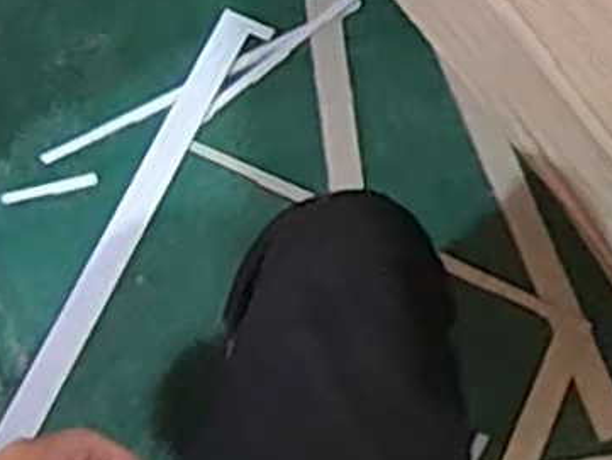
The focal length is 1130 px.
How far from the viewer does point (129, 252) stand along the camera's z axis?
1094 mm

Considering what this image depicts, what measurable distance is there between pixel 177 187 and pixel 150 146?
0.160 ft

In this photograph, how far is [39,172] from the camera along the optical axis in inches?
43.86

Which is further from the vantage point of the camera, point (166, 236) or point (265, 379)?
point (166, 236)

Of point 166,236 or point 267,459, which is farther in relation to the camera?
point 166,236

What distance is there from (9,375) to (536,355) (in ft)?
1.62

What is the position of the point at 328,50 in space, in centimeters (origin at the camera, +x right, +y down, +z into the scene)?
(2.3, -18.3, 114.2)

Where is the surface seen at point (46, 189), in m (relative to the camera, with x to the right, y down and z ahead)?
(-0.255, -0.040, 1.109)

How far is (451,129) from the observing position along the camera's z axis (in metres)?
1.12

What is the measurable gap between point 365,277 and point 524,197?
0.54 m

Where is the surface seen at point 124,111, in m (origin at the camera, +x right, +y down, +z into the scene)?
(-0.181, -0.118, 1.120)

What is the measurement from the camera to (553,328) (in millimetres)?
1067

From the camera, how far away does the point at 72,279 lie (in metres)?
1.09

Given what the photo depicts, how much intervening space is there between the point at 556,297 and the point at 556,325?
0.03 m

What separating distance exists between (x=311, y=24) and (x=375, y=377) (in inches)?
23.75

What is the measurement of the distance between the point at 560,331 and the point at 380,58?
1.059 ft

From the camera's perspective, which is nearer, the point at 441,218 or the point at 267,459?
the point at 267,459

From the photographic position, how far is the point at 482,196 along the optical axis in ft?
3.62

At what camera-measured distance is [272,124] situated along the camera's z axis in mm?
1123

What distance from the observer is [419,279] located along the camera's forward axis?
0.62 metres

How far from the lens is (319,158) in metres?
1.12
